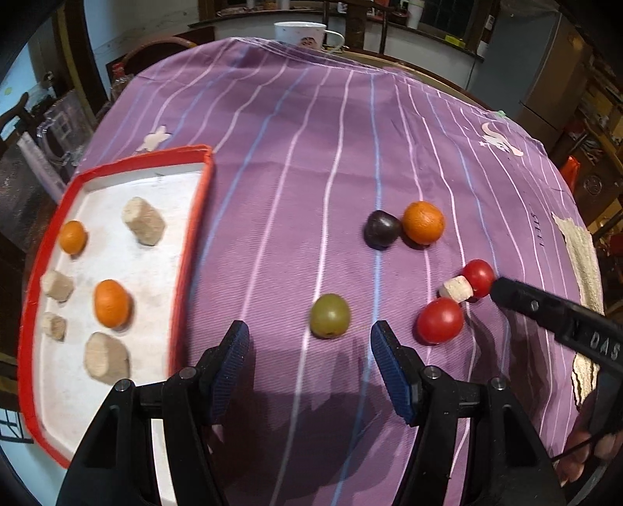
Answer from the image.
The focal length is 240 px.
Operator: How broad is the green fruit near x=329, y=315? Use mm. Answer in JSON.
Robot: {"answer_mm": 25}
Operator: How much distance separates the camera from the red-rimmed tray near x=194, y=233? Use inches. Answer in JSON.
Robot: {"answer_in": 6.0}
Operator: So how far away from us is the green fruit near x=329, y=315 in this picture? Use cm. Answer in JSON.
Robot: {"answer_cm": 13.7}
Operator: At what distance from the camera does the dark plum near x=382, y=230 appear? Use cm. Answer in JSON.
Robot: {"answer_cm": 17.1}
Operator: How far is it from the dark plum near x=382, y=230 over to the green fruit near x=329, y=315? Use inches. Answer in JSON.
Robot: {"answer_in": 3.0}
